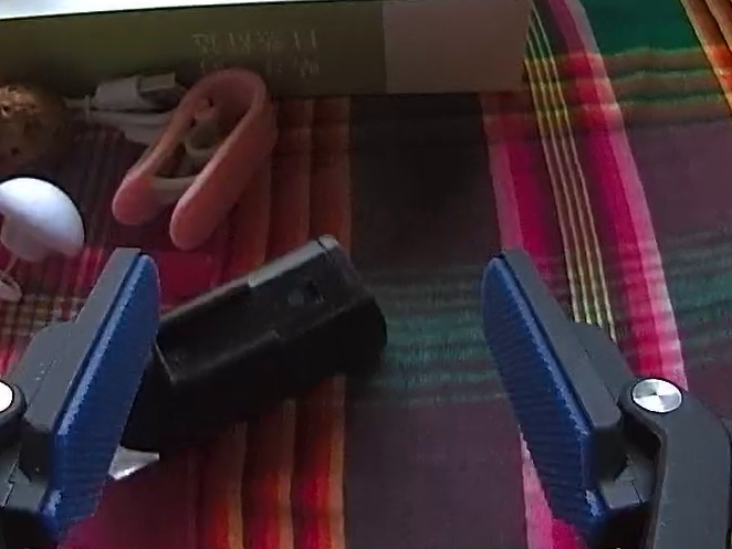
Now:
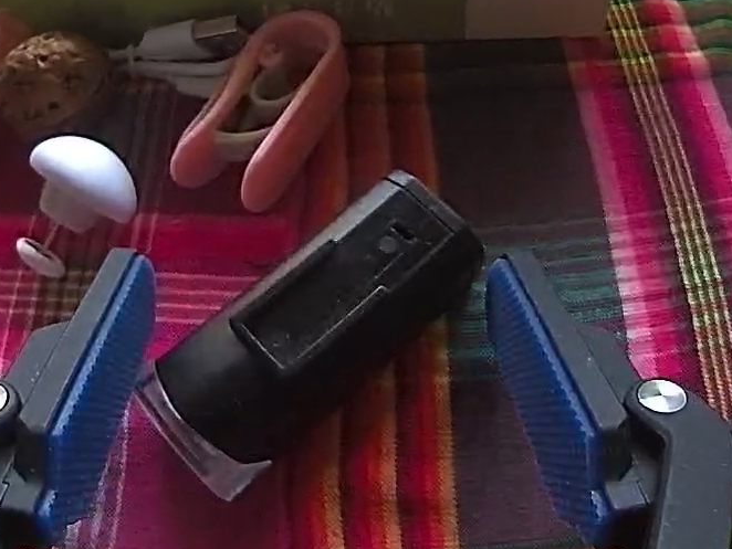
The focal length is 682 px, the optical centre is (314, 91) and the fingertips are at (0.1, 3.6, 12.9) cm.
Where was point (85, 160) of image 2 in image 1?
[39, 199]
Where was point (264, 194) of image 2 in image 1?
[192, 234]
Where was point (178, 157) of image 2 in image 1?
[119, 199]
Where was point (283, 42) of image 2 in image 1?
[217, 97]
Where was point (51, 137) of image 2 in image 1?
[11, 178]
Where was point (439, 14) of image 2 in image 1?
[362, 72]
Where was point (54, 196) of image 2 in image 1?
[12, 231]
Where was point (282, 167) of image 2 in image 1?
[209, 210]
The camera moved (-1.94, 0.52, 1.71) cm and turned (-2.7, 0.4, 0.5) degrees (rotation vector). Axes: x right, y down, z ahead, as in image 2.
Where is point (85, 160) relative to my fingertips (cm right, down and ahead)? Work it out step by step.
Match in image 1: (39, 199)
Lens distortion: too large to triangulate
Depth by eye ≈ 13.7 cm
Right of the camera ≈ -4.8 cm
Down from the camera ≈ 1.4 cm
From the fingertips = (right, down, depth) − fingertips = (-4.8, 1.4, 13.7) − (0.1, 3.6, 12.9) = (-4.9, -2.2, 0.8) cm
Between the fingers? no
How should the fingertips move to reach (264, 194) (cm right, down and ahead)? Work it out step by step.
Match in image 1: (192, 234)
Lens distortion: small
Corrected for the turn = (192, 234) rotated by (2.7, -0.4, -0.5) degrees = (189, 202)
Disparity in x = 189 − 264 = -75 px
Pixels from centre = 189 − 314 = -125 px
Depth = (focal length × move right − pixels from centre × move ahead) / disparity = (682 × (-1.94) − (-125) × 1.71) / (-75) = (-1323.08 − (-213.75)) / (-75) = -1109.33 / (-75) = 14.8 cm
Right of the camera = (x − centre x) × depth / focal length = (264 − 314) × 14.8 / 682 = -1.1 cm
Down from the camera = (y − centre y) × depth / focal length = (194 − 91) × 14.8 / 682 = 2.2 cm
From the fingertips = (right, down, depth) − fingertips = (-1.1, 2.2, 14.8) − (0.1, 3.6, 12.9) = (-1.2, -1.4, 1.9) cm
Between the fingers? no
